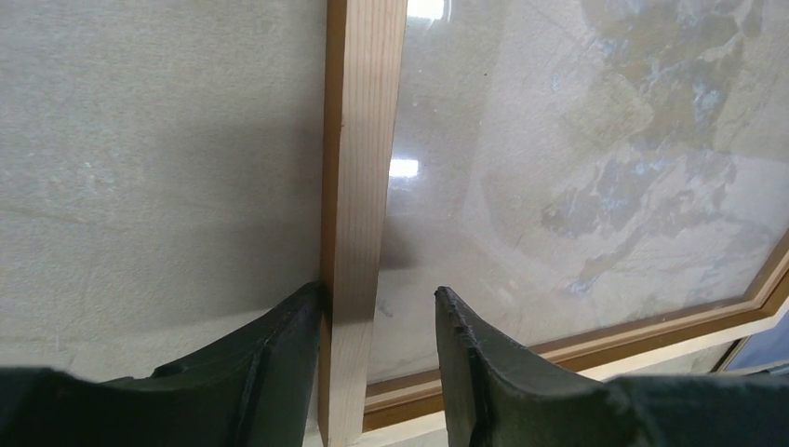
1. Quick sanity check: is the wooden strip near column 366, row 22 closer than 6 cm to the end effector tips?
no
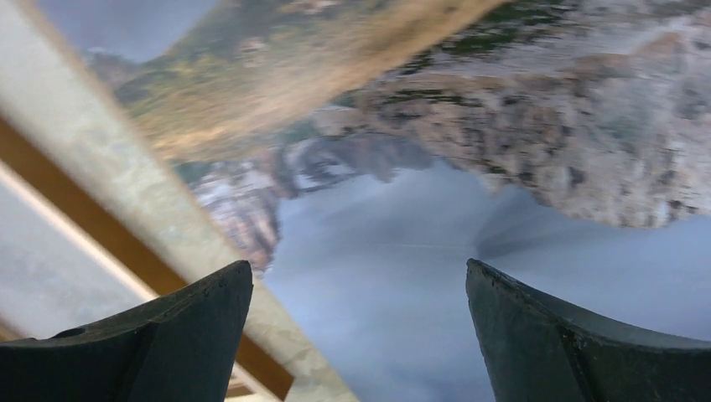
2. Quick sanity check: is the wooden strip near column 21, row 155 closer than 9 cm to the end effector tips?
no
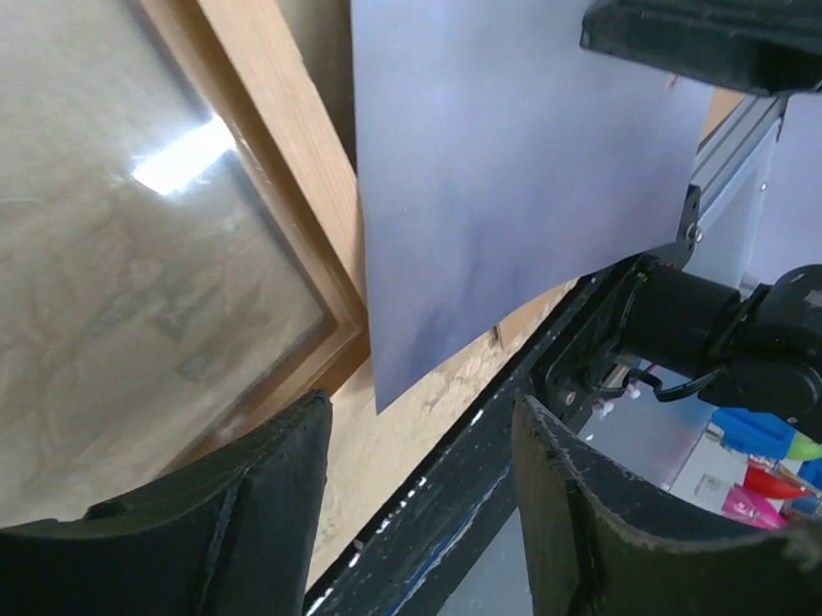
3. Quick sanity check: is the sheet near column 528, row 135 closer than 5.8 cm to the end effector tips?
no
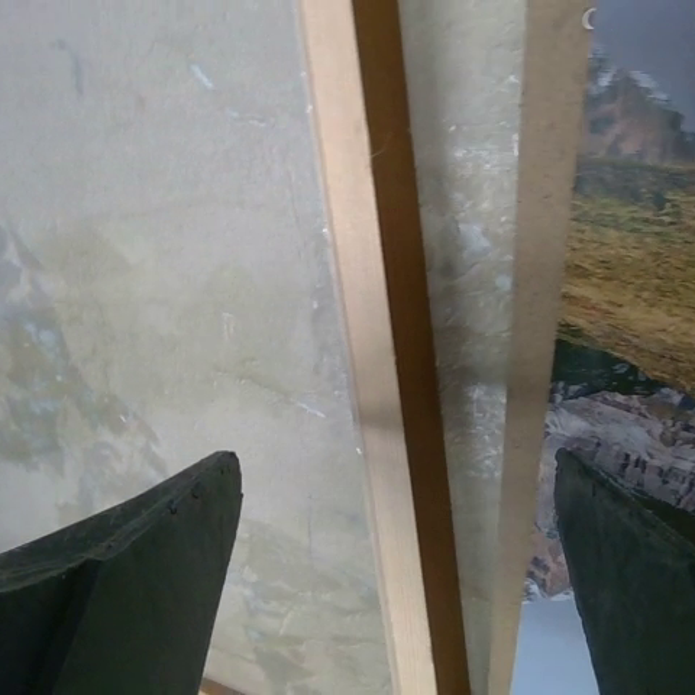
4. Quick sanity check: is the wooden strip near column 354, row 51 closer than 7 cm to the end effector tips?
no
